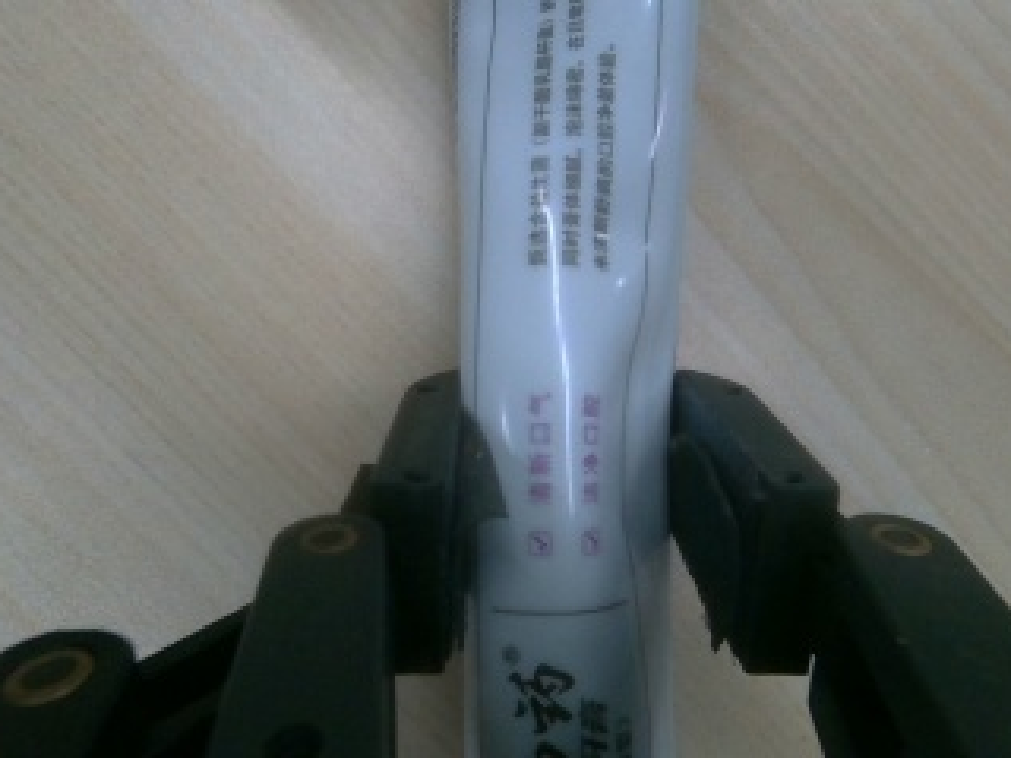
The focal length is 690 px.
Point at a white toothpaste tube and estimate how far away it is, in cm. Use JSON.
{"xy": [576, 67], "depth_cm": 7.9}
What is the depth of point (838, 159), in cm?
12.8
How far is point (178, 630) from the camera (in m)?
0.112
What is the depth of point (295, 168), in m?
0.116
